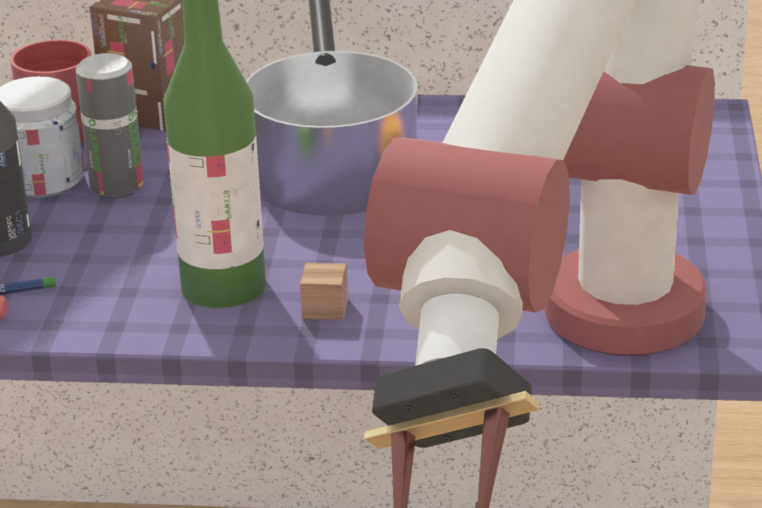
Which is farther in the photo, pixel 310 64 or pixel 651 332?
pixel 310 64

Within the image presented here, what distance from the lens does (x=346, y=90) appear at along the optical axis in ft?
6.267

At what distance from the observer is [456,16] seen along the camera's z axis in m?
2.149

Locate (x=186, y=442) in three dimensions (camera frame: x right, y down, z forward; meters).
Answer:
(-0.257, 0.249, 2.492)

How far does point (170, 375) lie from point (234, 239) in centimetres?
12.9

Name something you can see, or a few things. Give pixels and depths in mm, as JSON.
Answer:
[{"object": "jar", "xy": [45, 134], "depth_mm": 1806}, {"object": "can", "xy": [109, 125], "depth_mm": 1794}]

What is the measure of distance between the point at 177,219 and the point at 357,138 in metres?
0.211

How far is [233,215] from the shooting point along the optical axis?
5.310 ft

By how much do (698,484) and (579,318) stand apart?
37.22 inches

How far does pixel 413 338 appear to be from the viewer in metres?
1.611

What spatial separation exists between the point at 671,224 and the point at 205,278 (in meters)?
0.405

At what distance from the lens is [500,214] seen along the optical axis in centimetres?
122.2

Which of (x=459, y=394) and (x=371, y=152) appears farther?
(x=371, y=152)

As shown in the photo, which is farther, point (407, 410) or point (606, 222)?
point (606, 222)

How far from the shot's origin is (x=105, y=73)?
5.811 feet

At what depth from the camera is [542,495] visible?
248.6 centimetres

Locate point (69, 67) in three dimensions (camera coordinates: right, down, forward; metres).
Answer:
(-0.326, -0.196, 1.977)

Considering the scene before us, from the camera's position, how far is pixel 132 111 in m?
1.804
